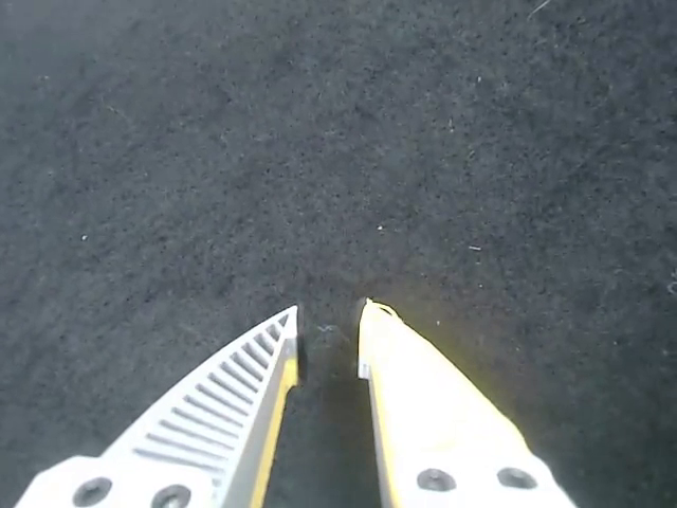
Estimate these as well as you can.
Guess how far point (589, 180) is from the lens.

About 132 mm

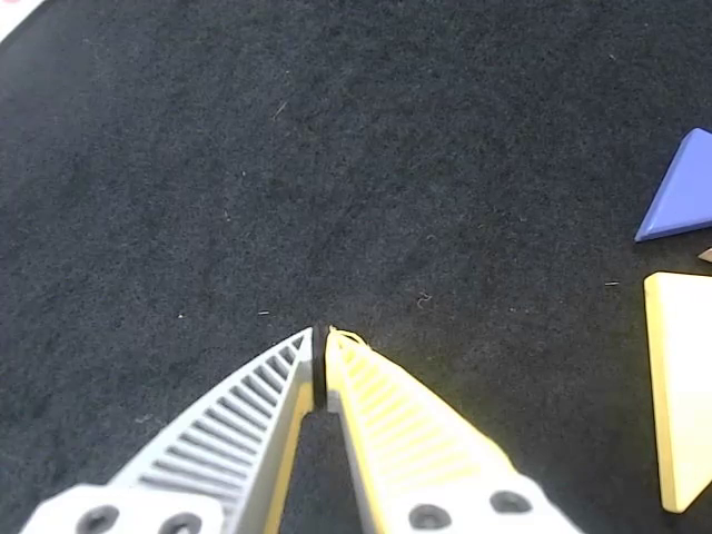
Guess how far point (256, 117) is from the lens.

About 182 mm

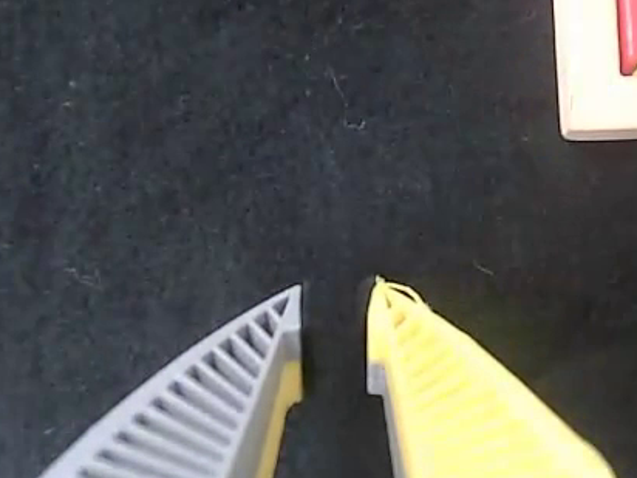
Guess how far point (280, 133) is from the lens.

About 138 mm

